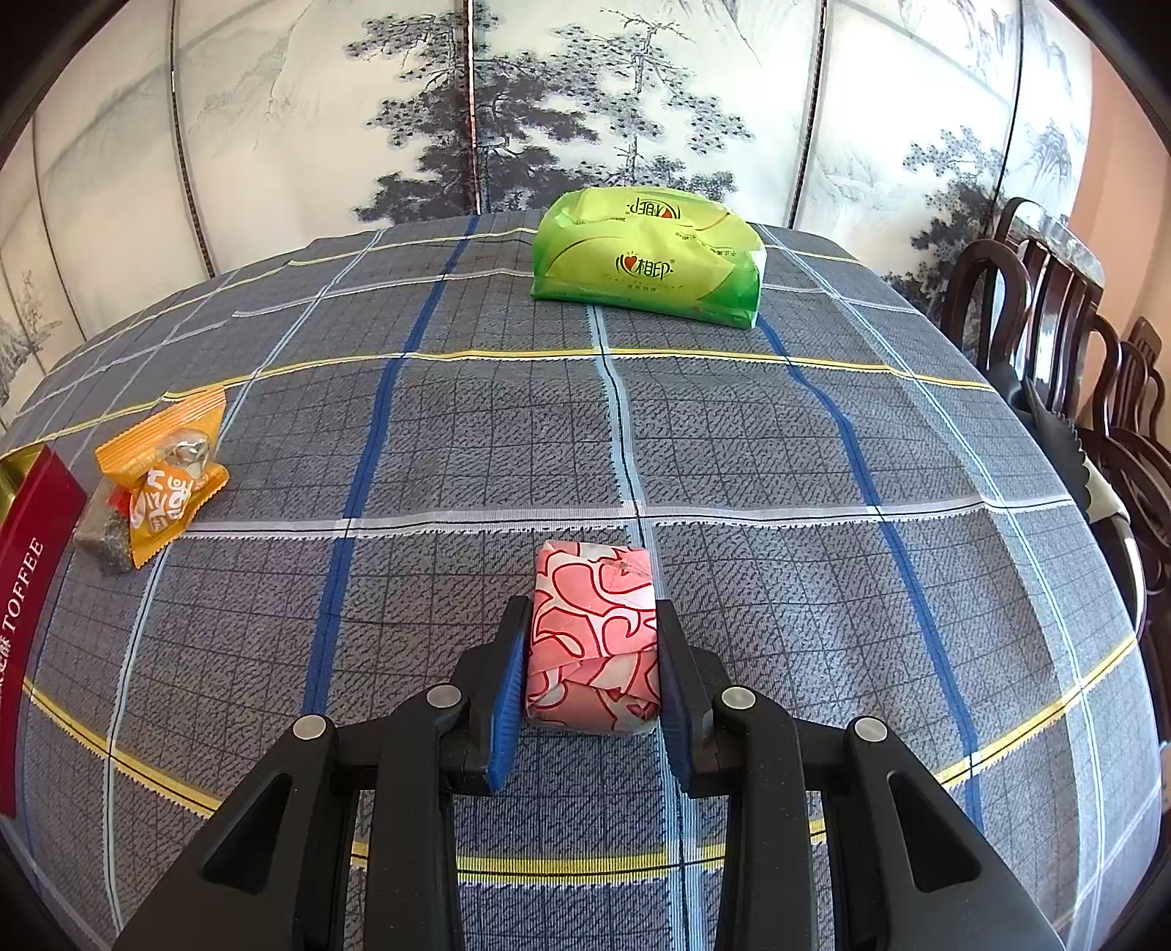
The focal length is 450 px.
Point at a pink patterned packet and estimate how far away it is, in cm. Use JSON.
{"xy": [591, 638], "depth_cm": 10.0}
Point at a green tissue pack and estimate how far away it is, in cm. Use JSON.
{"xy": [648, 249], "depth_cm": 22.1}
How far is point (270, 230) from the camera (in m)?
0.47
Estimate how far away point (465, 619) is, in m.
0.13
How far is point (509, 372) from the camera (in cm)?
20.7
